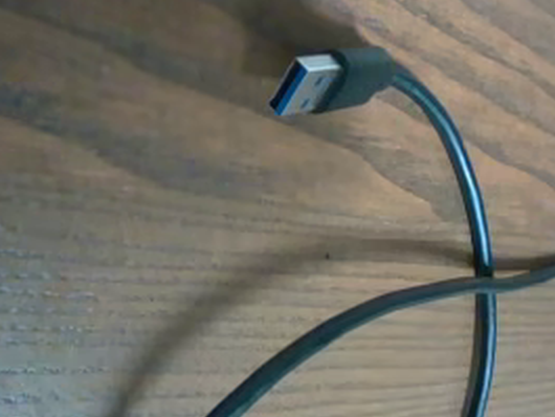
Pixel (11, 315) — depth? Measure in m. 0.122 meters from the camera.
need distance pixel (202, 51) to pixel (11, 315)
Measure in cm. They're about 6.2 centimeters apart.
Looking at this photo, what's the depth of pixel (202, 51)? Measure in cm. Close to 14.0 centimeters.
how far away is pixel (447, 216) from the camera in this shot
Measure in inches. It's roughly 7.4 inches from the lens.
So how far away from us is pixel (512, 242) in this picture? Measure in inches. It's 8.2 inches away.
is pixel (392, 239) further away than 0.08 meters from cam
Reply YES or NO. YES
